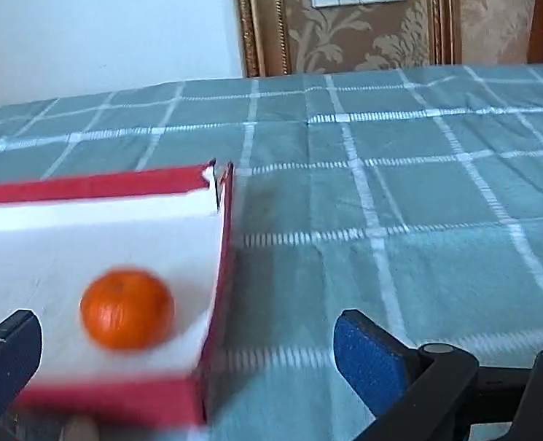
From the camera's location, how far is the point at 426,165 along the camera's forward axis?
16.00 inches

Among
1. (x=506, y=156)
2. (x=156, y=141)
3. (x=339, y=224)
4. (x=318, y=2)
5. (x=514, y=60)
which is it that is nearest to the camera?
(x=339, y=224)

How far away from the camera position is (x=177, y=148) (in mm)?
480

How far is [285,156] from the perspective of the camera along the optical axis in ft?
1.440

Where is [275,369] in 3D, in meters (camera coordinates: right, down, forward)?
(0.003, 0.066, 0.236)

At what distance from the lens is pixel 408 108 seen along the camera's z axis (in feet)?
1.695

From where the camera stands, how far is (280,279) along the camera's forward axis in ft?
0.967

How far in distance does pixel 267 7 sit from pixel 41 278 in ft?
2.136

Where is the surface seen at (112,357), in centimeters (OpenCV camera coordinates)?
(-7.4, 6.6, 24.5)

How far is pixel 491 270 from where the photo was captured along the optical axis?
28.5cm

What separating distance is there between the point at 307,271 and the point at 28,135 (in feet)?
1.301

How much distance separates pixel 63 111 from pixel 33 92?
12.42 inches

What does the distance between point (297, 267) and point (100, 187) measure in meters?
0.144

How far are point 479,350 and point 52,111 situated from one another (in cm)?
56.5

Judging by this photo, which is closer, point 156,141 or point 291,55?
point 156,141

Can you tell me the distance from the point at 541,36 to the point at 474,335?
3.184 ft

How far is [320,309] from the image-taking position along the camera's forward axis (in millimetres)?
270

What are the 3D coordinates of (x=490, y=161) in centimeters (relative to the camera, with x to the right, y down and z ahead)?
(17.2, -4.3, 40.2)

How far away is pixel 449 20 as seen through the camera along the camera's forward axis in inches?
36.18

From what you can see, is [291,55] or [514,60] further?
[514,60]

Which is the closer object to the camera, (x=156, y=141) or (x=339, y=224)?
(x=339, y=224)

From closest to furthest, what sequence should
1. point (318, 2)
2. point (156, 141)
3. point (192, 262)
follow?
point (192, 262), point (156, 141), point (318, 2)

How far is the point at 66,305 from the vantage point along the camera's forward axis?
28.1 cm
